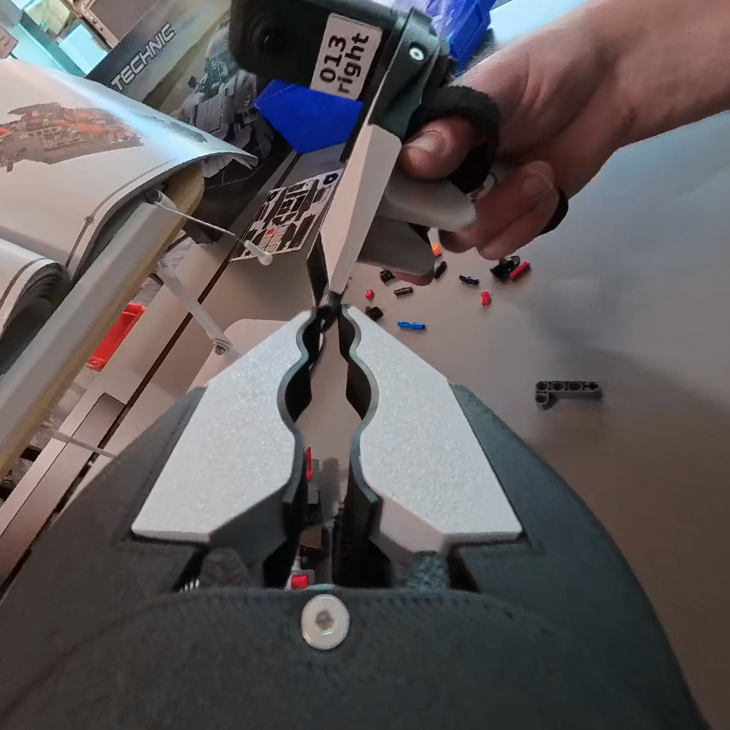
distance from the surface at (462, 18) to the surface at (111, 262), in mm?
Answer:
around 499 millimetres
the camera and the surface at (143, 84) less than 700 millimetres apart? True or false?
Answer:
true
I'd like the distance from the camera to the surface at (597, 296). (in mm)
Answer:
around 258 millimetres
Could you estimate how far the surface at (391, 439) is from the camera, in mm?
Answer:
around 82 millimetres
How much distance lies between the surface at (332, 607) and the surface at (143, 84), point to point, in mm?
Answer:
around 675 millimetres
